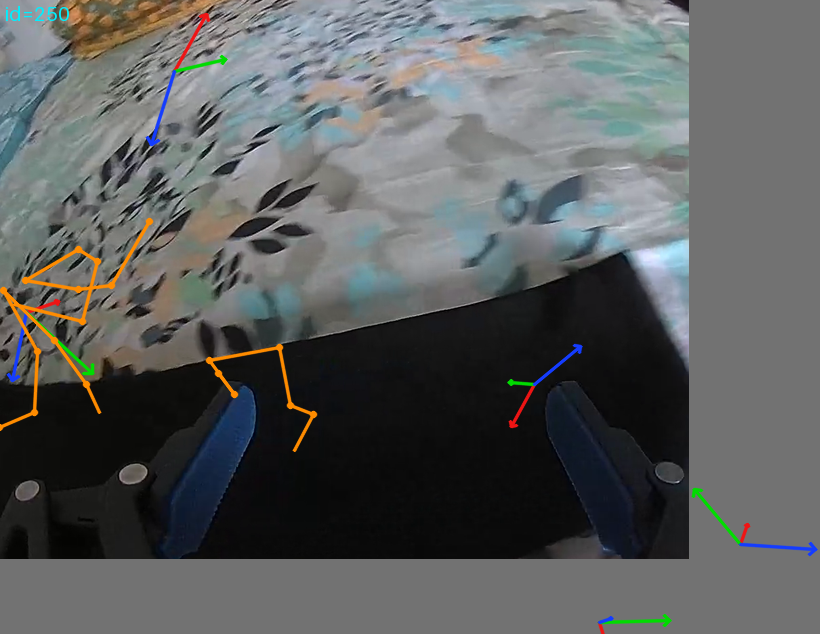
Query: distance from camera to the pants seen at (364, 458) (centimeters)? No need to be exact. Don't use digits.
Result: Twenty centimetres.
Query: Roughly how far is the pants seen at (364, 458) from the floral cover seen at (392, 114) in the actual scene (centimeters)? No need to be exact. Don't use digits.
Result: Thirty-one centimetres.
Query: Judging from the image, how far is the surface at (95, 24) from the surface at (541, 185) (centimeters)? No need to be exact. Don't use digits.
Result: One hundred seventeen centimetres.
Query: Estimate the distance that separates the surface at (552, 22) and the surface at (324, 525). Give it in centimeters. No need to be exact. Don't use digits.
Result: Fifty-six centimetres.
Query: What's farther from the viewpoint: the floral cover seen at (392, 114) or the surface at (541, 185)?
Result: The floral cover seen at (392, 114).
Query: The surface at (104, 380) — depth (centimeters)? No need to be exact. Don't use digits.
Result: Twenty-nine centimetres.
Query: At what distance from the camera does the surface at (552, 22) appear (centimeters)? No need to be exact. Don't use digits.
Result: Forty centimetres.
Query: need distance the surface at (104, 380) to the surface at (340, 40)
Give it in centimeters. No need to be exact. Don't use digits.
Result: Forty-nine centimetres.
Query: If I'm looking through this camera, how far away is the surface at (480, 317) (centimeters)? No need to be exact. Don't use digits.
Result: Twenty-three centimetres.
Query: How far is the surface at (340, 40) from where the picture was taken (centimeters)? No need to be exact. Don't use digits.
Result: Fifty centimetres.
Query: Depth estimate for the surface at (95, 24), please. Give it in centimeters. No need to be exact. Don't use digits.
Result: Eighty-two centimetres.
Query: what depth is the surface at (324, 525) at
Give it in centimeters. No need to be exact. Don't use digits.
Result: Nineteen centimetres.
